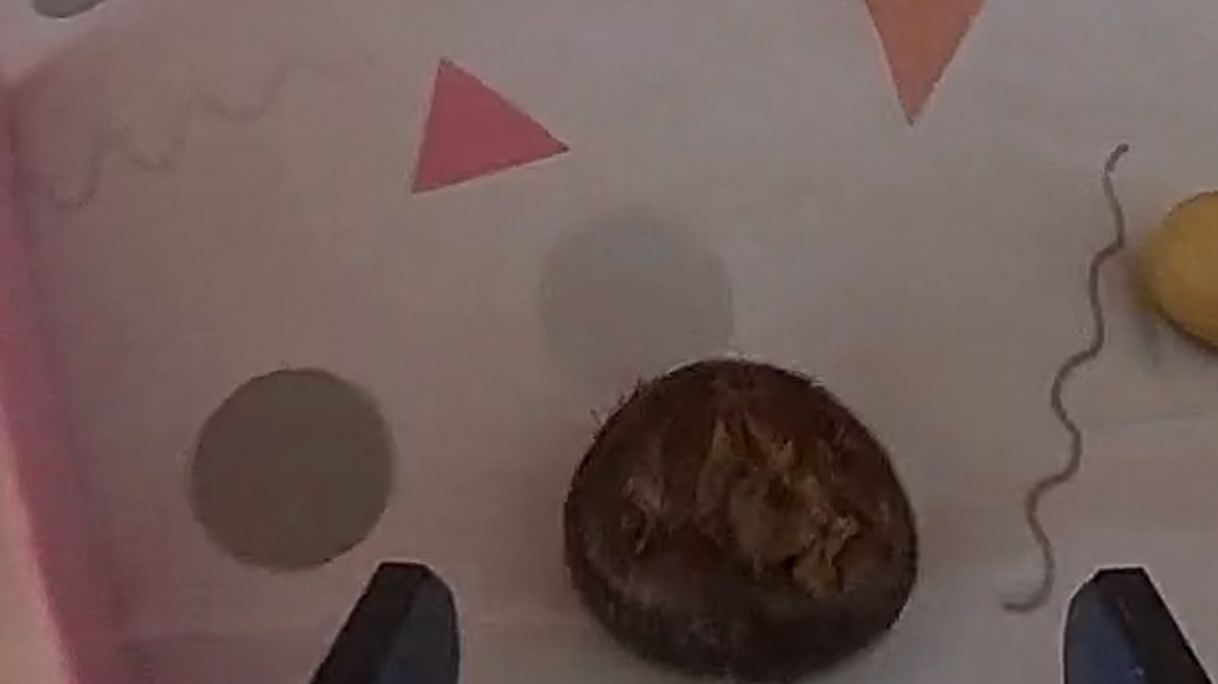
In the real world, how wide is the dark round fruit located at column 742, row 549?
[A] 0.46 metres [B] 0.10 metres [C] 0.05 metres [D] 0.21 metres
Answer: C
